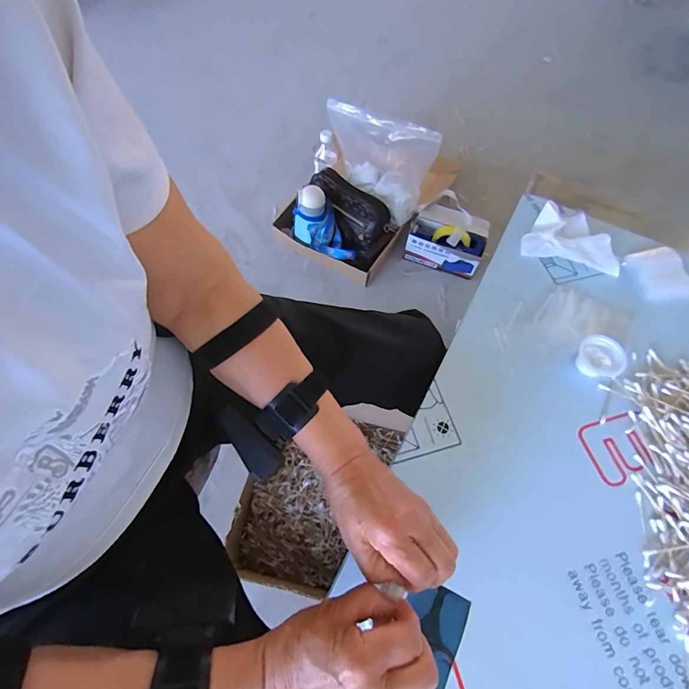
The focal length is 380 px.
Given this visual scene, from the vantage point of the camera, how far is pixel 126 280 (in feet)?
0.707

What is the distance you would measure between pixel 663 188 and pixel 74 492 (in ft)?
5.919

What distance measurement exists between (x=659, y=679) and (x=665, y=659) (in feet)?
0.060

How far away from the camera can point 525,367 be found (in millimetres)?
494

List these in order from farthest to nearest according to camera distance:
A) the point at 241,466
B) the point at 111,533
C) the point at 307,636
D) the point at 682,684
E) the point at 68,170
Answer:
the point at 241,466 → the point at 682,684 → the point at 111,533 → the point at 307,636 → the point at 68,170

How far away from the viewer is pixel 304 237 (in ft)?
3.429

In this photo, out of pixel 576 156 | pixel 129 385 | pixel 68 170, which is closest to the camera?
pixel 68 170

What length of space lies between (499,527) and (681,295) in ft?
1.396

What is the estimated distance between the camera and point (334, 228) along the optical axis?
41.92 inches

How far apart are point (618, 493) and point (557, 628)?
0.156 meters

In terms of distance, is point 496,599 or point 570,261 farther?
point 570,261

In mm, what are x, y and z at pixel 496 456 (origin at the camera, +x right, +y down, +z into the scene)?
(182, 133, 456)

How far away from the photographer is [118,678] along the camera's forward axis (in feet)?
0.789

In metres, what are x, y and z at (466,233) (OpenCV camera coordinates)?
(0.324, -0.296, 1.018)

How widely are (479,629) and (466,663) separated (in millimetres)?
30

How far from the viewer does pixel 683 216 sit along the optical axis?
51.80 inches

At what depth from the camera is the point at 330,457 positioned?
1.075 feet

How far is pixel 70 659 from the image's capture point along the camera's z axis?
9.63 inches

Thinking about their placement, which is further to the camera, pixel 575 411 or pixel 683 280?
pixel 683 280

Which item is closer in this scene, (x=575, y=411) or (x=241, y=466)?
(x=575, y=411)

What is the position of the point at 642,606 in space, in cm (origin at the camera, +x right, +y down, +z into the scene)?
(29.0, 25.5, 37.1)

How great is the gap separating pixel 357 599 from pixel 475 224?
1022 mm

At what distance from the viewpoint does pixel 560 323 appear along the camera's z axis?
1.661 ft
